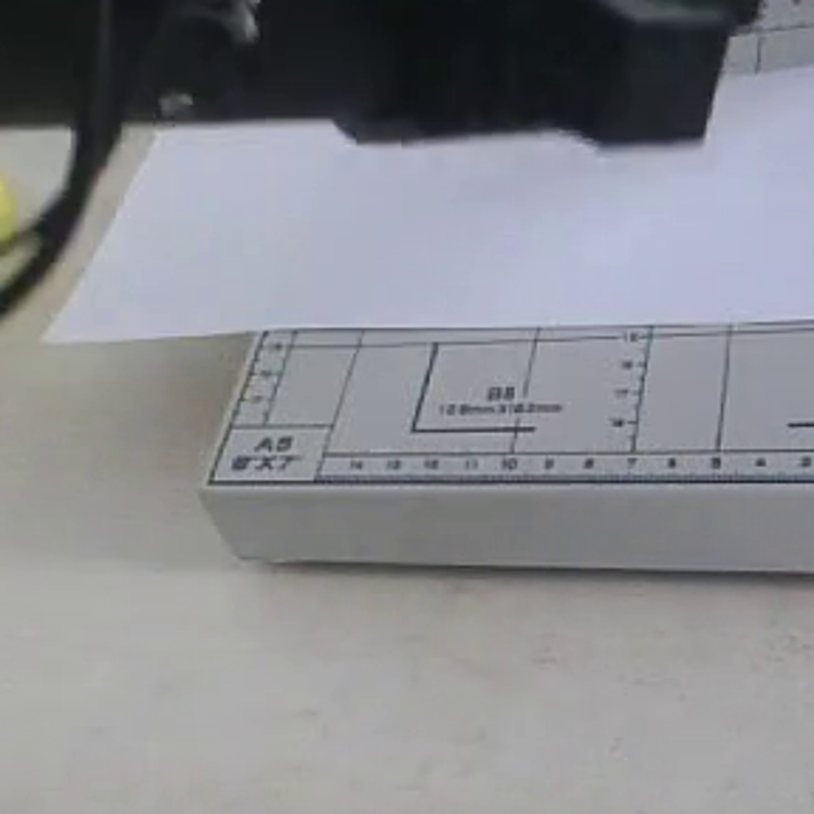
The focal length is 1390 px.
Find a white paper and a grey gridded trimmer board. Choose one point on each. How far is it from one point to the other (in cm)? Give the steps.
White paper: pixel (795, 216), depth ≈ 37.3 cm
Grey gridded trimmer board: pixel (555, 447), depth ≈ 34.3 cm
Gap across the image ≈ 9.2 cm
Depth gap = 37.3 - 34.3 = 3.0 cm
Straight-line distance = √(gap across the image² + depth gap²) = √(9.2² + 3.0²) = 9.7 cm
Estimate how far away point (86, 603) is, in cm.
40.2
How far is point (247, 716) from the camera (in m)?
0.363
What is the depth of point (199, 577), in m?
0.398
